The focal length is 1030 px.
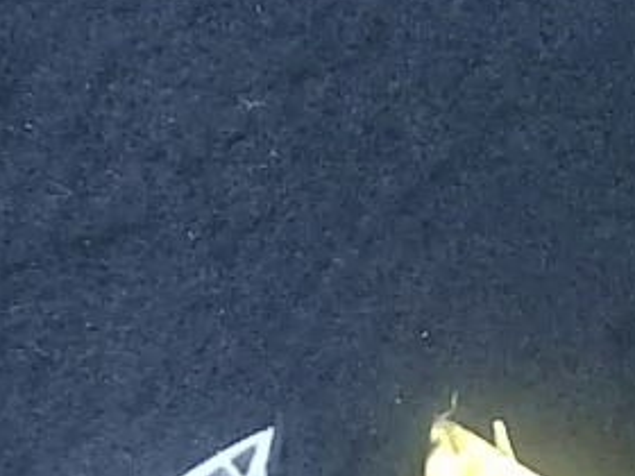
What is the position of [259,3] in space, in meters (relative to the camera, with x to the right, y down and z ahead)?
(-0.011, -0.047, 0.213)

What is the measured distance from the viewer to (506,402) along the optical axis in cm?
18.2

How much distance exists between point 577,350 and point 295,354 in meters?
0.052

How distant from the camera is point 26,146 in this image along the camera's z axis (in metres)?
0.194

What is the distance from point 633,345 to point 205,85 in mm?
96

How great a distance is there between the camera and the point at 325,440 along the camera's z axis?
176 millimetres

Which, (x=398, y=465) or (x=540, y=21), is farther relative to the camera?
(x=540, y=21)

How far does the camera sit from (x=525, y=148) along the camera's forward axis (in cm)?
20.5

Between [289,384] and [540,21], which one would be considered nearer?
[289,384]

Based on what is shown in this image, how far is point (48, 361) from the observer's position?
0.178 metres

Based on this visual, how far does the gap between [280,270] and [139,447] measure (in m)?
0.040

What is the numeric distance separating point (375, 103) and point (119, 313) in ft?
0.214

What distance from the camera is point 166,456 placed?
173 mm

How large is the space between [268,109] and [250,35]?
0.017 meters

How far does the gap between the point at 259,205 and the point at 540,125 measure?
60 mm

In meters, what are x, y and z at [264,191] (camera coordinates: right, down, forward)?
(-0.010, -0.009, 0.195)

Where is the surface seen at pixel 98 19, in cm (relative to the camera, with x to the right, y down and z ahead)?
(-4.2, -4.2, 20.7)

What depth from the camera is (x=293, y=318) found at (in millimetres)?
185

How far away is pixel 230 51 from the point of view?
20.8cm

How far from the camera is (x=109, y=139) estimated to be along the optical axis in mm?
197

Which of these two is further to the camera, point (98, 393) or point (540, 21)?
point (540, 21)
